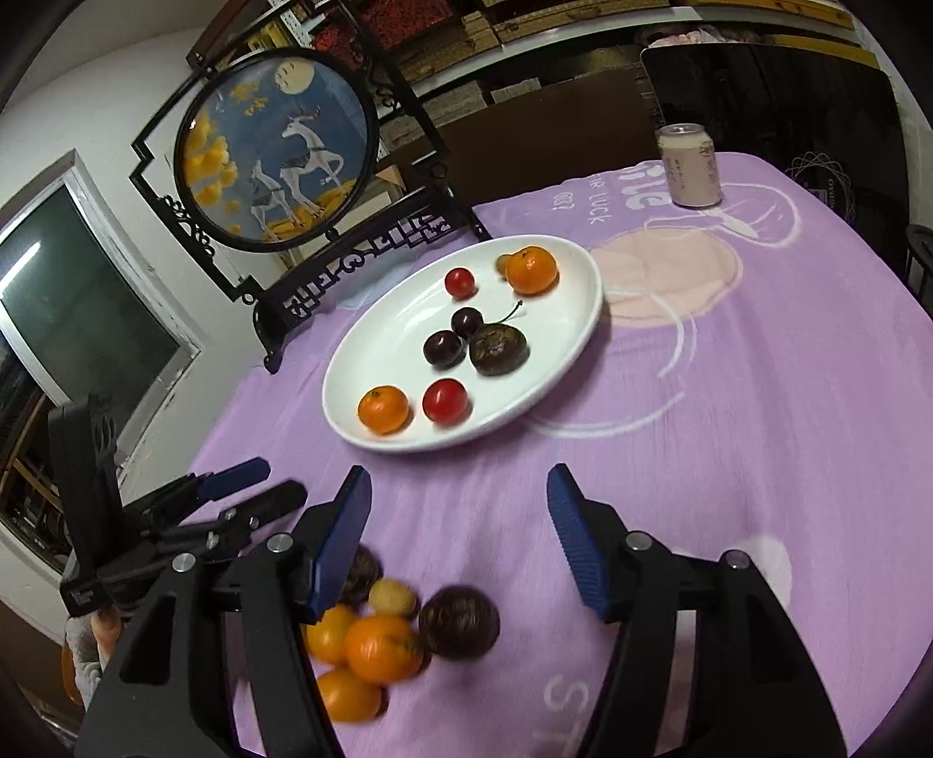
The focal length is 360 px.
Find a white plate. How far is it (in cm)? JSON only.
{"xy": [380, 351], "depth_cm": 36.2}
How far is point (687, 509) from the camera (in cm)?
14.2
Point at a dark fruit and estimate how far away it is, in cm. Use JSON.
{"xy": [445, 348], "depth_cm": 28.1}
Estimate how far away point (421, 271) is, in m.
0.392
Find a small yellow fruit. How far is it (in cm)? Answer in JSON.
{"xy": [390, 598], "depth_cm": 16.3}
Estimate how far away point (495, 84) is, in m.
0.833
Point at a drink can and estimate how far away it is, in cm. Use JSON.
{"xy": [688, 151], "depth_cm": 25.7}
